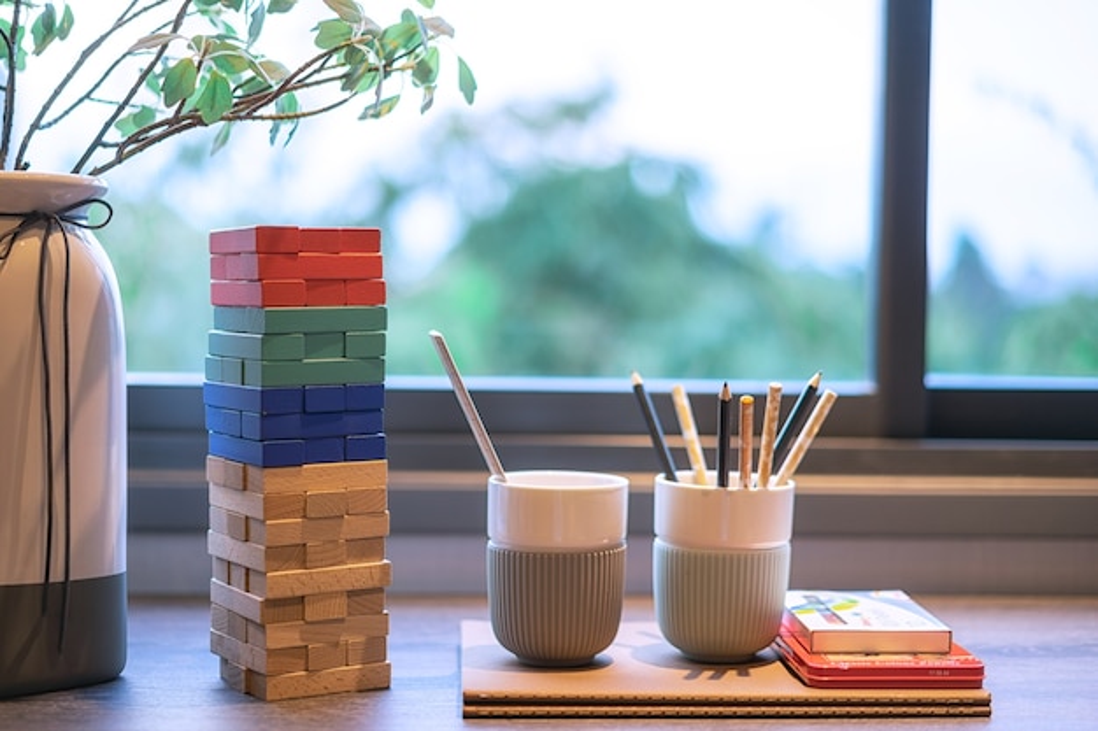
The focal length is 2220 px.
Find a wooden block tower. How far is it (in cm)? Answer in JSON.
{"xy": [299, 461], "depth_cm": 123.6}
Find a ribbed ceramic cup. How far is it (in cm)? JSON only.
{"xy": [720, 567], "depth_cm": 127.5}
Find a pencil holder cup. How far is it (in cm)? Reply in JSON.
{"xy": [556, 563], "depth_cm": 125.6}
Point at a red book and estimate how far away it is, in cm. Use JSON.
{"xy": [881, 667], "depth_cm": 123.9}
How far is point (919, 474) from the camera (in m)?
1.59
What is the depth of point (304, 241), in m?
1.24
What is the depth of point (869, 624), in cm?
127.3
